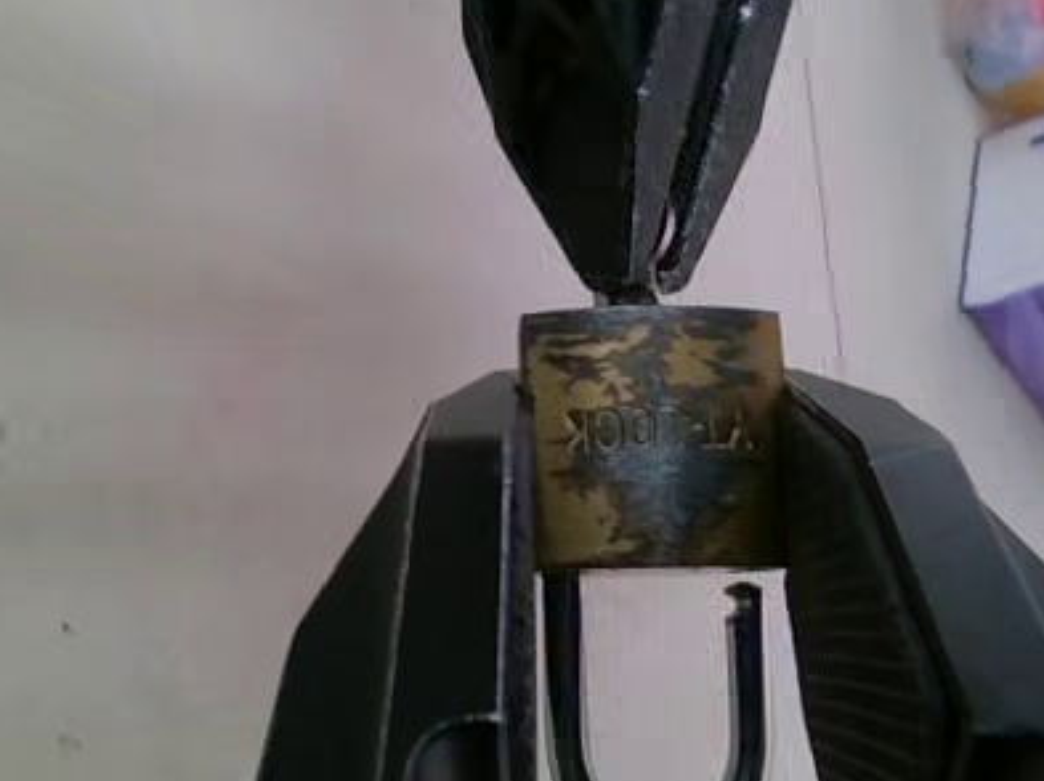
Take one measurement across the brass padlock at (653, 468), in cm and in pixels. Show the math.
Actual span ~ 2.2 cm
Edges: (652, 306), (655, 566)
Span in pixels = sqrt((655 - 652)**2 + (566 - 306)**2) = 260 px
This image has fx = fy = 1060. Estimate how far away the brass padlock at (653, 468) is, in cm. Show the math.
Depth = focal length * actual span / span in pixels = 1060 * 2.2 / 260 = 9.0 cm
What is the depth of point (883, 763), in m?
0.065
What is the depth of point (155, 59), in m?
0.162
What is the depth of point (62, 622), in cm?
13.3
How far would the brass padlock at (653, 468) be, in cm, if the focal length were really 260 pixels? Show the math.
Depth = focal length * actual span / span in pixels = 260 * 2.2 / 260 = 2.2 cm
